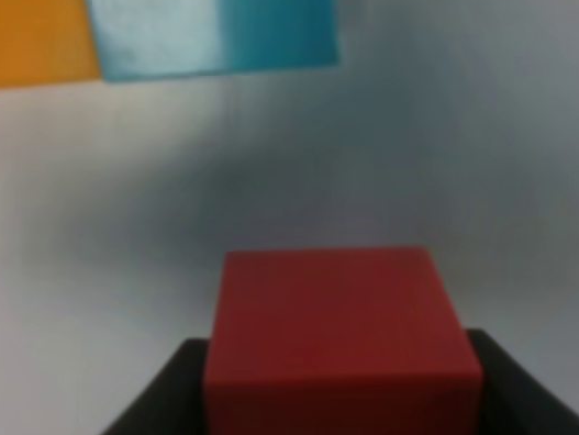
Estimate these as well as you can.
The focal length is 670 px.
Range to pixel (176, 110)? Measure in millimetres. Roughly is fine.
153 mm
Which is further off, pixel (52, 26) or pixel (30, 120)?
Pixel (30, 120)
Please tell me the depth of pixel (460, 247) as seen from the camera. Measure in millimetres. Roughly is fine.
154 mm
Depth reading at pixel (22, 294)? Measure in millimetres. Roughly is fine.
168 mm
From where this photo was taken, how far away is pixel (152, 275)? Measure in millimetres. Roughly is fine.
165 mm
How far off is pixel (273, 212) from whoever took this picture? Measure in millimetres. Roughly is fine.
159 mm
